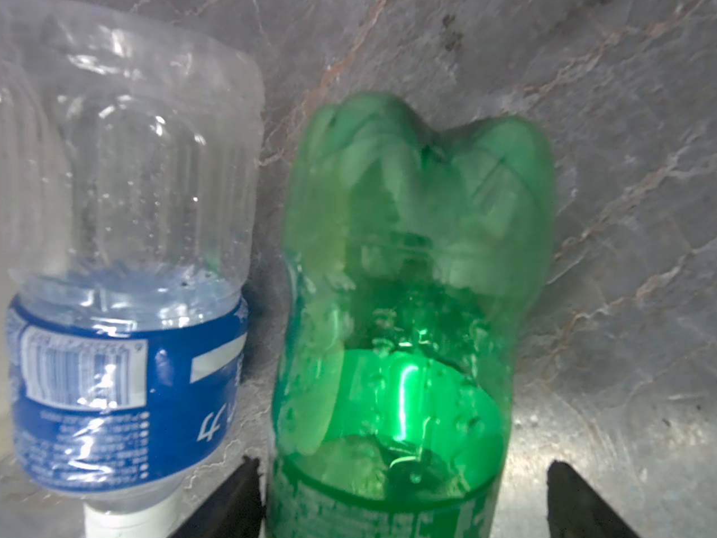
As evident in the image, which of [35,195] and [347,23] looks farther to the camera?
[347,23]

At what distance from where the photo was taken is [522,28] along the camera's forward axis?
100mm

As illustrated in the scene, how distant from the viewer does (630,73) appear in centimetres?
9.1

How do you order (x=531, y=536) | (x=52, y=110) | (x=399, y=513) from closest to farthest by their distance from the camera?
(x=399, y=513), (x=52, y=110), (x=531, y=536)

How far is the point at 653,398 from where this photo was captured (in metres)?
0.099

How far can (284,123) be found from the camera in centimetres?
13.8

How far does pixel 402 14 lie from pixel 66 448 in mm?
148

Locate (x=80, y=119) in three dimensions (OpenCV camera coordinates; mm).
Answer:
(-64, -33, 97)

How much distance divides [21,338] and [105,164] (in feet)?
0.157

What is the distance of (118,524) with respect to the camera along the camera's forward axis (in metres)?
0.139

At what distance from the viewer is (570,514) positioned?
0.075 m

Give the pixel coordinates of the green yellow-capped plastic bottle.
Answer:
(400,293)

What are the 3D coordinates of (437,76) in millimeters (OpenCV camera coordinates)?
(25, -55, 112)

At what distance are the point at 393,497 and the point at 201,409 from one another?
0.245ft

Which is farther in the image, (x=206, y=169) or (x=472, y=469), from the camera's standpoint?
(x=206, y=169)

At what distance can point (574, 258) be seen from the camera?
0.338ft

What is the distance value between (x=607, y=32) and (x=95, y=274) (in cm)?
14.4

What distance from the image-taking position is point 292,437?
81 mm
